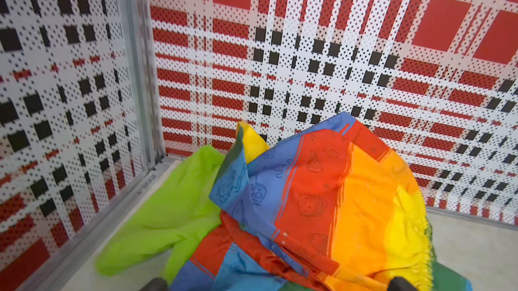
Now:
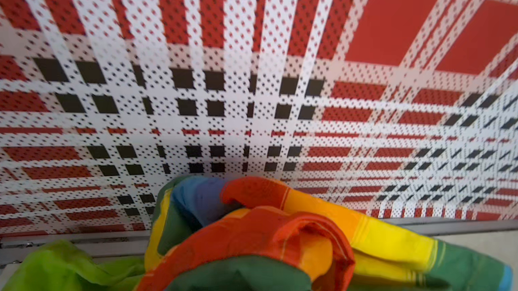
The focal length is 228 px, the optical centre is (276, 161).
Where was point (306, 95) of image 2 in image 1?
[385, 66]
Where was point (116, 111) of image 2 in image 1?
[276, 63]
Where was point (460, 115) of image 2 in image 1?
[499, 99]
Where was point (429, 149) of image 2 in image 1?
[477, 131]
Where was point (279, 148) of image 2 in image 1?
[359, 108]
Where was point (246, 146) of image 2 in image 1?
[339, 103]
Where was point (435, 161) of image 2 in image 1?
[484, 147]
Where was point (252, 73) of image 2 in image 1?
[356, 47]
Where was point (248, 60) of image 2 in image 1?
[356, 38]
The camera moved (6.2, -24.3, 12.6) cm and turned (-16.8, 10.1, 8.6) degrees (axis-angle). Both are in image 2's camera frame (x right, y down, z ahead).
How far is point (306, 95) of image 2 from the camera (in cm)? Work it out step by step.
Match in image 1: (385, 66)
Lens distortion: small, but non-square pixels can throw off triangulation
Estimated depth ≈ 26.5 cm
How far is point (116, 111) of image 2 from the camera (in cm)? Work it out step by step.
Match in image 1: (276, 63)
Lens distortion: small, but non-square pixels can throw off triangulation
Estimated depth ≈ 24.2 cm
